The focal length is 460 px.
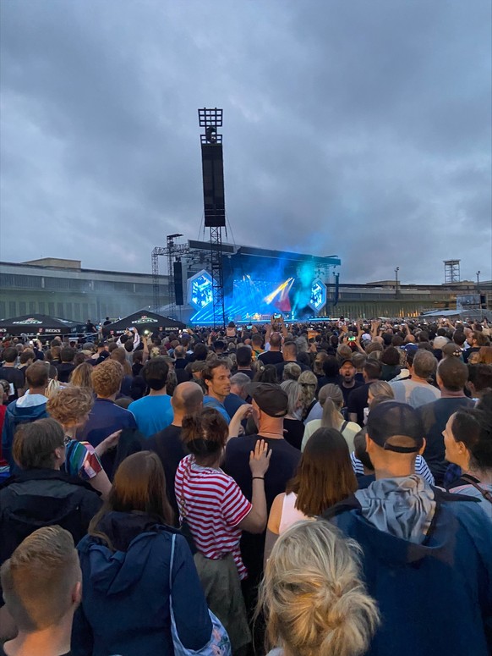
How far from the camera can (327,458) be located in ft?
7.02

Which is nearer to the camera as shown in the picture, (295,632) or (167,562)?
(295,632)

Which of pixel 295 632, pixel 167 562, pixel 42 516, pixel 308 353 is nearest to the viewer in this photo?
pixel 295 632

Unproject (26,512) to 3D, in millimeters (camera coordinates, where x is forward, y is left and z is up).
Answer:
(2246, 1082, -909)

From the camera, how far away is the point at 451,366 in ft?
12.7

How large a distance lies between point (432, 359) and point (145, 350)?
6169 mm

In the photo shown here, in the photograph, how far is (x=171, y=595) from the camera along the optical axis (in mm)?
1762

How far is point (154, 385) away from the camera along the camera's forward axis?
4406mm

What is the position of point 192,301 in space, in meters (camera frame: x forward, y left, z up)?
(34.69, 4.09, 2.00)

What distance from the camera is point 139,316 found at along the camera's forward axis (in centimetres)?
1794

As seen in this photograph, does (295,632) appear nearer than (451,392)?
Yes

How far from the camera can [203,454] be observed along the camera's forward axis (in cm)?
261

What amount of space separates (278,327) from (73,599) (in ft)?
47.4

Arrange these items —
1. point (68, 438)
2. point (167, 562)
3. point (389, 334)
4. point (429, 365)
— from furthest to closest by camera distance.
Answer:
1. point (389, 334)
2. point (429, 365)
3. point (68, 438)
4. point (167, 562)

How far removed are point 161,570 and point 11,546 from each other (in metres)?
0.99

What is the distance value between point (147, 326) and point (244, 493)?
15.5 meters

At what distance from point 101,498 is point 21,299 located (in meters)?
52.9

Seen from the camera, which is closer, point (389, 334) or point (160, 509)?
point (160, 509)

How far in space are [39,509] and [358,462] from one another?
76.5 inches

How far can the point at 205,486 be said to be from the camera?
2484mm

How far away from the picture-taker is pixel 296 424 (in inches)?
149

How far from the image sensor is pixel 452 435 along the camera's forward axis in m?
2.38

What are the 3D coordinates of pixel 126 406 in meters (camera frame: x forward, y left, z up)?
(4.72, 1.24, -0.81)
